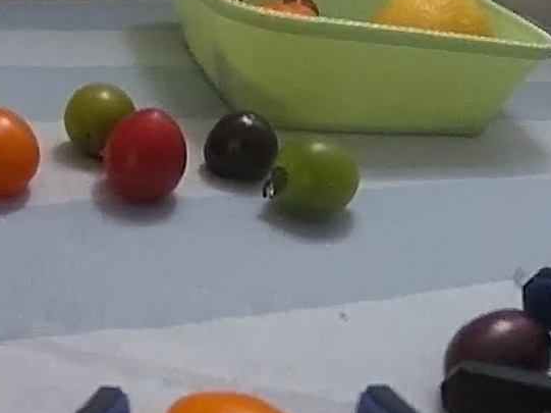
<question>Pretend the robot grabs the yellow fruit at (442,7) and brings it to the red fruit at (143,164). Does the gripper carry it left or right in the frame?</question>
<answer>left</answer>
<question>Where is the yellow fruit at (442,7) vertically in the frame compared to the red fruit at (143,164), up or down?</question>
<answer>up</answer>
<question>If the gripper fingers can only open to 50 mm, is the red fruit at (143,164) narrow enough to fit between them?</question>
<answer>yep</answer>
